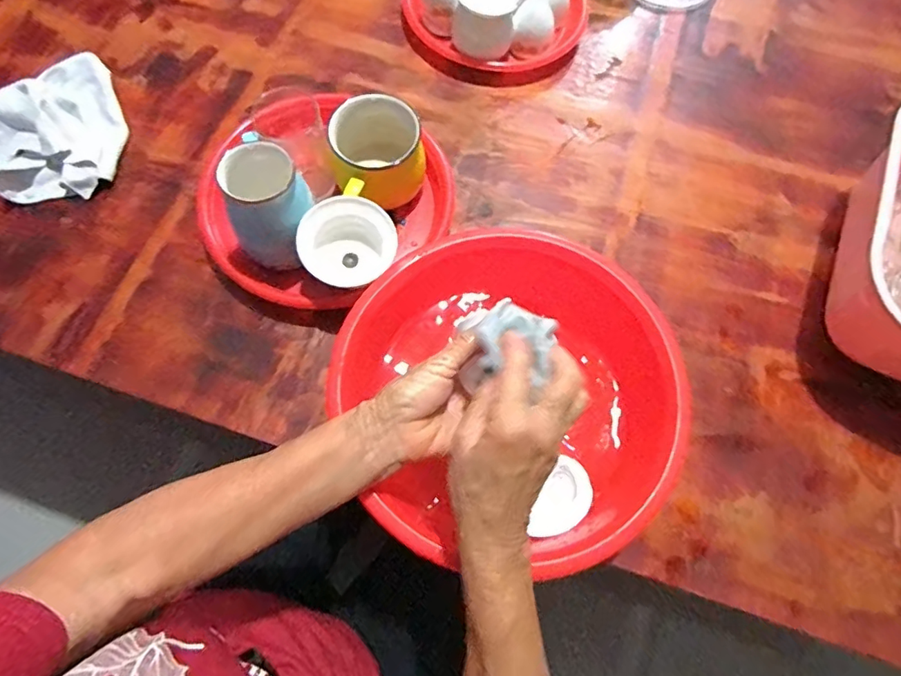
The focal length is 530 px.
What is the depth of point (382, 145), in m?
0.513
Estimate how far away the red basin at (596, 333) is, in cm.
45.7
